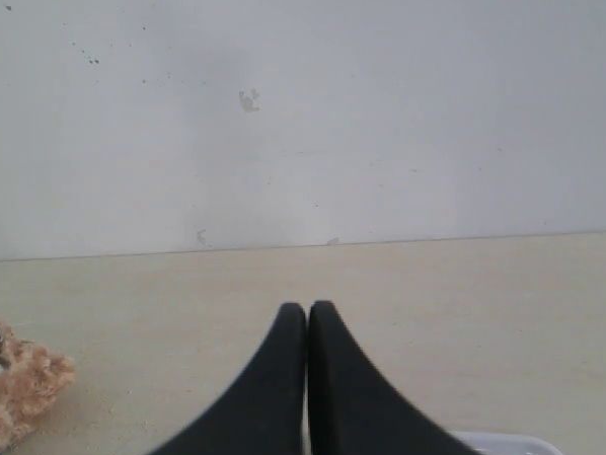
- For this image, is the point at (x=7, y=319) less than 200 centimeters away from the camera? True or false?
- true
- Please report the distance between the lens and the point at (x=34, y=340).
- 68.5 centimeters
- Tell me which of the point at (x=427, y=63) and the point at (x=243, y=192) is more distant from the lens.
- the point at (x=243, y=192)
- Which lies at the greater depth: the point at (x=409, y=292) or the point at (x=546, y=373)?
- the point at (x=409, y=292)
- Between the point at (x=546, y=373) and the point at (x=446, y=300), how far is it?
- 13.9 centimeters
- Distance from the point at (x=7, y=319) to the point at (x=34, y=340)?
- 10.2 centimeters
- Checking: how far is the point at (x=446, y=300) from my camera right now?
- 58.1 centimeters
